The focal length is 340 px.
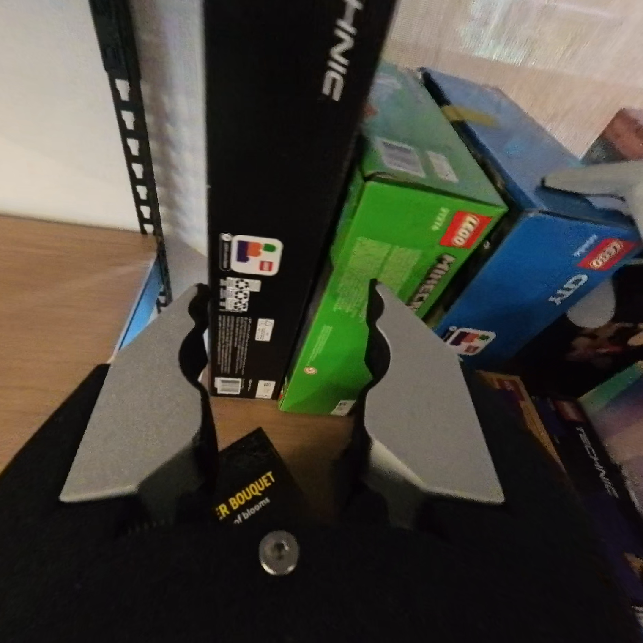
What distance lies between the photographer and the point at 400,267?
0.201 meters

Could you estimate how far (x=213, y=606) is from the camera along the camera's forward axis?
0.146 feet

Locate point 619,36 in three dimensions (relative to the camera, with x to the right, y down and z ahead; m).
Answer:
(0.284, -0.275, 0.351)

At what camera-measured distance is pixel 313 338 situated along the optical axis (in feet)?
0.839

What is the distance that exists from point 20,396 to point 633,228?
48.0 centimetres

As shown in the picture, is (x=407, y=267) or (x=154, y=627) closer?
(x=154, y=627)

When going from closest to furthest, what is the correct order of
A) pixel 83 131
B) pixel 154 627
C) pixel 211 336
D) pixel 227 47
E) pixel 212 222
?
pixel 154 627, pixel 227 47, pixel 212 222, pixel 211 336, pixel 83 131

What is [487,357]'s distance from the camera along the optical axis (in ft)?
0.926

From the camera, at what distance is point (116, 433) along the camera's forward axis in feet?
0.227

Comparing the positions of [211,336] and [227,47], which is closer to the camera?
[227,47]

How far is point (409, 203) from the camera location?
0.171m

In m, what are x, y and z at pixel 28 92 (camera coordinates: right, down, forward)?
(-0.329, -0.258, 0.347)

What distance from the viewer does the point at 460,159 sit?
0.202 meters

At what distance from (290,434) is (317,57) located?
306mm

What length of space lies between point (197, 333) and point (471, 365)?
24.8cm

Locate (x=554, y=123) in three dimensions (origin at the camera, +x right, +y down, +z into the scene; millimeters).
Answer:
(262, -226, 410)

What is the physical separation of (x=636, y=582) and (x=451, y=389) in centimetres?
20.3

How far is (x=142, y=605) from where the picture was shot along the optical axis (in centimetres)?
4.4

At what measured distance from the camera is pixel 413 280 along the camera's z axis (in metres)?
0.209

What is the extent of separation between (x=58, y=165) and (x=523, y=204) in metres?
0.521

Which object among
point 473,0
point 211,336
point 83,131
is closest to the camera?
point 211,336

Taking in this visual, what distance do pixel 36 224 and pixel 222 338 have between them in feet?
1.335
